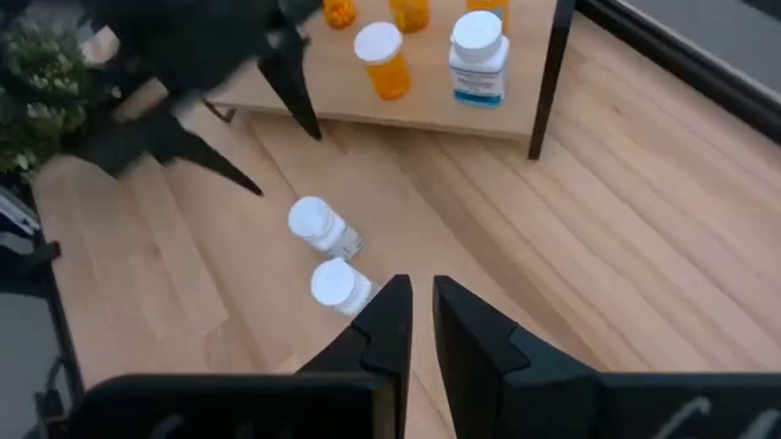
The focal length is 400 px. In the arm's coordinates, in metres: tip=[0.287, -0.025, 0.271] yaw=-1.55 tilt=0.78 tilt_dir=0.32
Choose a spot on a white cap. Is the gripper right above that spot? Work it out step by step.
White cap: pixel (378, 38)
Going straight down, the gripper lands at: (486, 349)
Gap right in the picture ≈ -0.067 m
Gap up in the picture ≈ 0.271 m
Picture right, in the arm's axes = (cos(yaw), sin(yaw)) = (cos(-1.55), sin(-1.55)) = (0.021, -1.000)
Picture up, in the arm's axes = (-sin(yaw), cos(yaw)) = (1.000, 0.021)
Move = gap right · picture right + gap up · picture up = -0.067 · (0.021, -1.000) + 0.271 · (1.000, 0.021) = (0.270, 0.073) m
Goal = tip + move = (0.287, -0.025) + (0.270, 0.073) = (0.557, 0.048) m
Length of the move = √(0.270² + 0.073²) = 0.280 m
Lined up (within 0.02 m)? 0.280 ≥ 0.02, so no
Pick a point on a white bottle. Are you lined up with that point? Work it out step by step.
White bottle: pixel (481, 44)
Going straight down, the gripper lands at: (486, 349)
Gap right in the picture ≈ 0.024 m
Gap up in the picture ≈ 0.226 m
Picture right, in the arm's axes = (cos(yaw), sin(yaw)) = (cos(-1.55), sin(-1.55)) = (0.021, -1.000)
Picture up, in the arm's axes = (-sin(yaw), cos(yaw)) = (1.000, 0.021)
Move = gap right · picture right + gap up · picture up = 0.024 · (0.021, -1.000) + 0.226 · (1.000, 0.021) = (0.227, -0.019) m
Goal = tip + move = (0.287, -0.025) + (0.227, -0.019) = (0.514, -0.044) m
Length of the move = √(0.227² + (-0.019)²) = 0.228 m
Lined up (within 0.02 m)? 0.228 ≥ 0.02, so no
